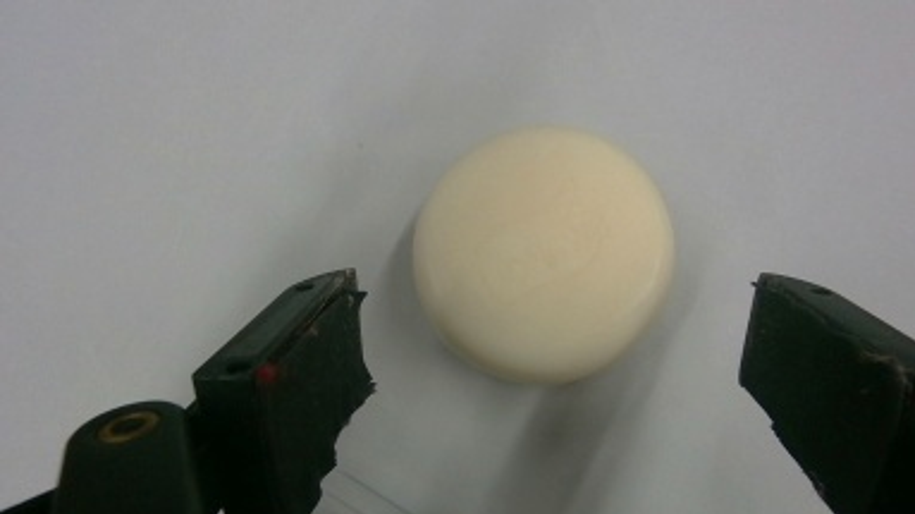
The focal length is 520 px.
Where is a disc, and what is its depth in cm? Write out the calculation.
Position in the image: (543, 254)
Edges: (453, 343), (634, 162)
Size in the image = √((634 − 453)² + (343 − 162)²) = 256 px
Physical size ≈ 6.3 cm
Distance from the camera = focal length × physical size / size in the image = 520 × 6.3 / 256 = 12.8 cm
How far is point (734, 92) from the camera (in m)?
0.167
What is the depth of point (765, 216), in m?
0.159
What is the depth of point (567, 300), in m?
0.121
